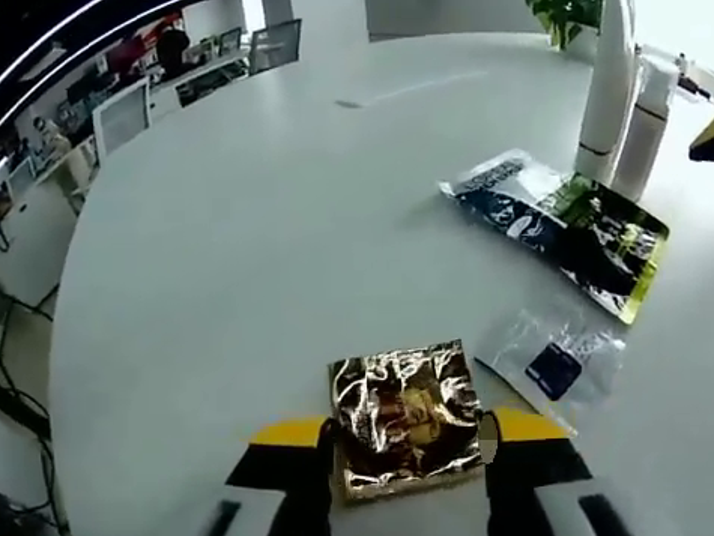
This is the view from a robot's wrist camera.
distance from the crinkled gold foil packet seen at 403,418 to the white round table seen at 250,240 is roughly 16.6 centimetres
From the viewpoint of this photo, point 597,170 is 19.0 centimetres away.
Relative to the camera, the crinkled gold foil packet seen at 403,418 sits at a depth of 11.0 centimetres.
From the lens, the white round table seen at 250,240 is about 22.3 centimetres away.
